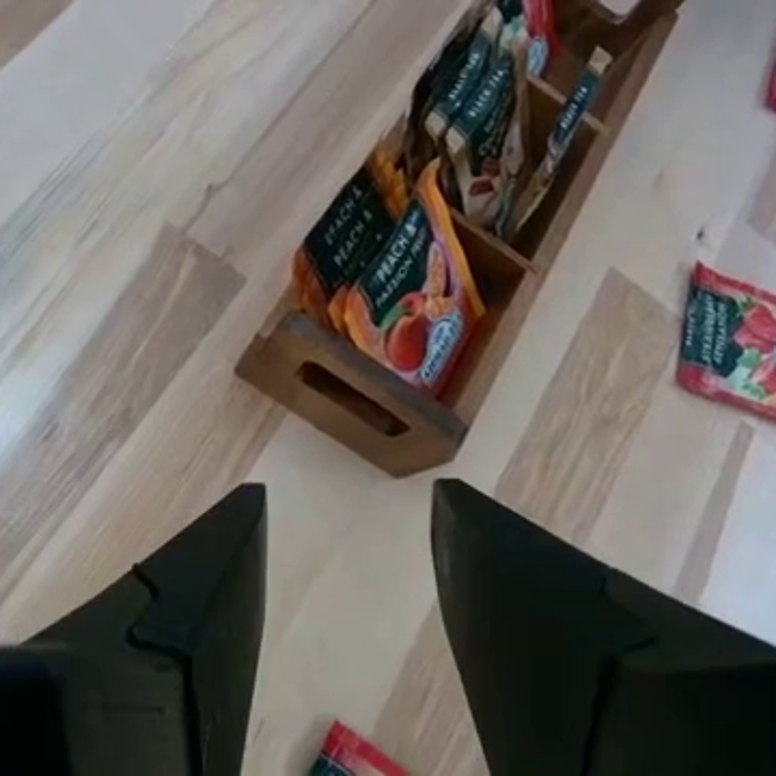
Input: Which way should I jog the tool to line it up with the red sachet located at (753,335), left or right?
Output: right
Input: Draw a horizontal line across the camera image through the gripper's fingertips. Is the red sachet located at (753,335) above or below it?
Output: above
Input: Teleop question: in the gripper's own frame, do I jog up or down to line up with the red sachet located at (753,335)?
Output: down
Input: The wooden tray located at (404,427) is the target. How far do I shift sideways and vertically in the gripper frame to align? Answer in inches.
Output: right by 1.1in and down by 1.4in
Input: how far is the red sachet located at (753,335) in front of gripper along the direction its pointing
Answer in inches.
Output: 8.9in
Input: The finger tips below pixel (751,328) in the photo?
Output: yes
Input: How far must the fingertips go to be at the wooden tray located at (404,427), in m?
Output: 0.131m
